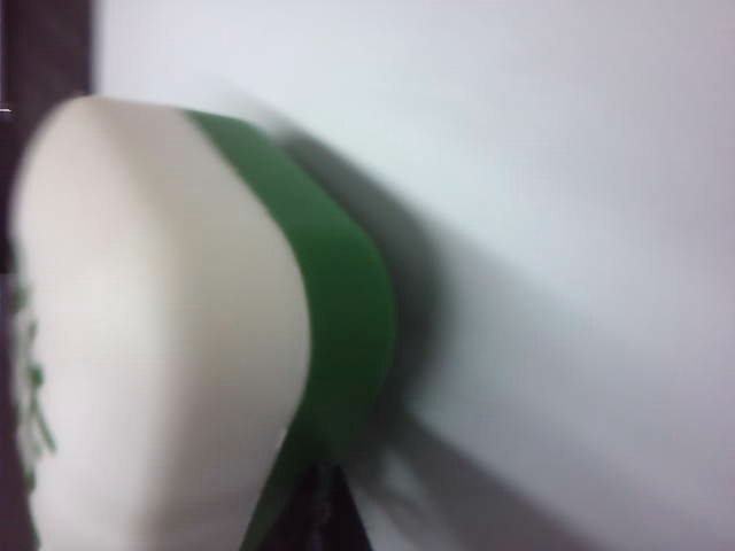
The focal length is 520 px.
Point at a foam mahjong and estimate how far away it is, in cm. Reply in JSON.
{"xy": [162, 333], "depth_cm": 7.3}
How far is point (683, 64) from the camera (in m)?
0.072
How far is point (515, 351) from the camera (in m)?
0.096
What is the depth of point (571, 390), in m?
0.089
